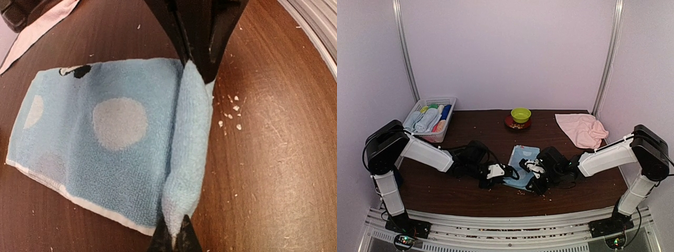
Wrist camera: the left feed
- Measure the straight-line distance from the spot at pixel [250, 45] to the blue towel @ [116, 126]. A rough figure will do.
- Around 5 in, point to point.
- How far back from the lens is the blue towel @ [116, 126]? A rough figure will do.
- 5 in or so.
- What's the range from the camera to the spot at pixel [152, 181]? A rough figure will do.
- 4 in, roughly.
